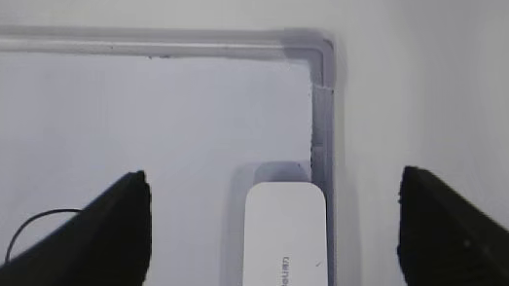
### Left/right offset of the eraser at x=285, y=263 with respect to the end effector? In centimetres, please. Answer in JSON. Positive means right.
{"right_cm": 1.2}

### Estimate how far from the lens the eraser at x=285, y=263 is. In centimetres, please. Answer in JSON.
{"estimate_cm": 38.3}

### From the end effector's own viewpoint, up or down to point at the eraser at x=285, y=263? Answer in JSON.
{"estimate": "down"}

